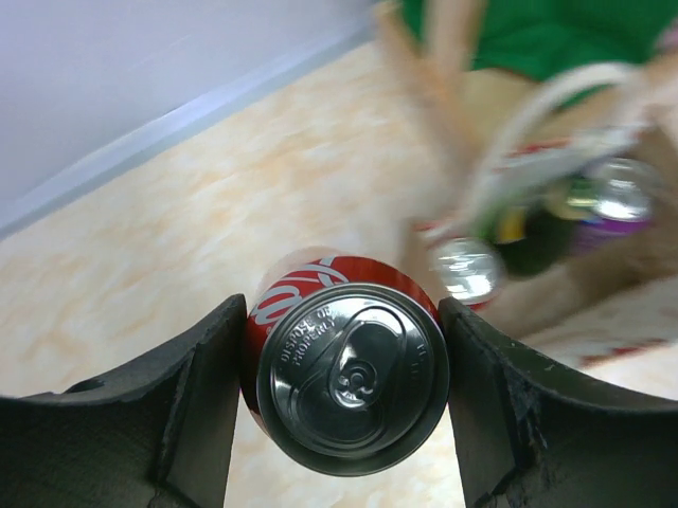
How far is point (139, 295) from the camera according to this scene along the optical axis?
48.4 centimetres

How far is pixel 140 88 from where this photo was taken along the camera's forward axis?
1.546 ft

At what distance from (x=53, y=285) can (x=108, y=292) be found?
7.6 centimetres

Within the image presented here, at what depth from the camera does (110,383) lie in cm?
7.5

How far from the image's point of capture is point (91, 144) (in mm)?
508

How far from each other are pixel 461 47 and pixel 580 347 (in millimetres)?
279

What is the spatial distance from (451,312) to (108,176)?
1.756 ft

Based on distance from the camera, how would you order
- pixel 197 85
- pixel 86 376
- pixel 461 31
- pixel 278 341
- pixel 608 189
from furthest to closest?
pixel 197 85, pixel 86 376, pixel 461 31, pixel 608 189, pixel 278 341

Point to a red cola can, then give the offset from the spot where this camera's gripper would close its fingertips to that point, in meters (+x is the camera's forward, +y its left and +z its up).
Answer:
[350,379], offset (-0.037, -0.001, -0.015)

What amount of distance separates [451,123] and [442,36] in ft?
0.283

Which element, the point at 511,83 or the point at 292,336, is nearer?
the point at 292,336

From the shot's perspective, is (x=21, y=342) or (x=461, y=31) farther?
(x=21, y=342)

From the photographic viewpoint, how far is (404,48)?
17.76 inches

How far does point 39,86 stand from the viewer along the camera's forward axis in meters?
0.411

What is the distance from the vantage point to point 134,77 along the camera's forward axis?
456mm

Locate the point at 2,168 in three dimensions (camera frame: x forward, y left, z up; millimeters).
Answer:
(474, 396, 99)

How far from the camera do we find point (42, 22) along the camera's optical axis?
1.190 feet

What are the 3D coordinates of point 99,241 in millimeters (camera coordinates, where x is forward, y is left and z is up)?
(506, 302, 16)
